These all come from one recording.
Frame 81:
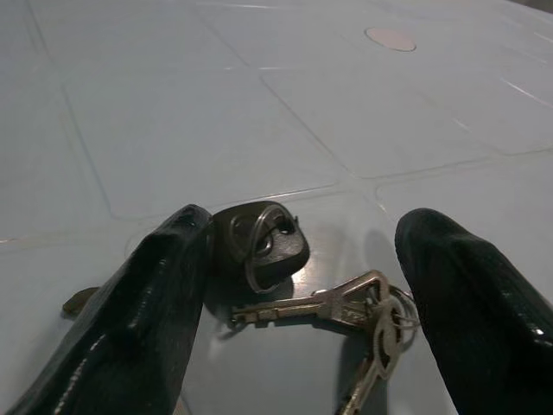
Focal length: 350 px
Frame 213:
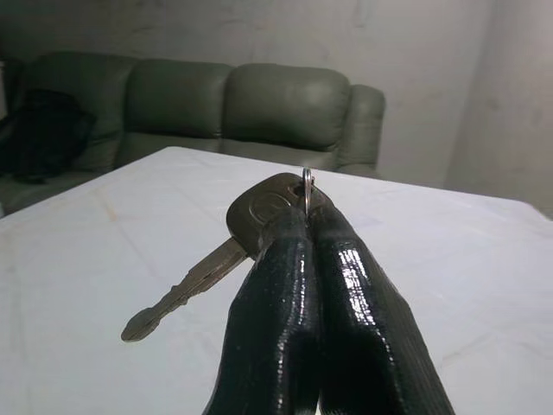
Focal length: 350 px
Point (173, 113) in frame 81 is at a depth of 171mm.
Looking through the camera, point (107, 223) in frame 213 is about 422mm away.
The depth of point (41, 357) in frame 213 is 236mm.
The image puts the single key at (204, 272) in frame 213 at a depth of 112mm.
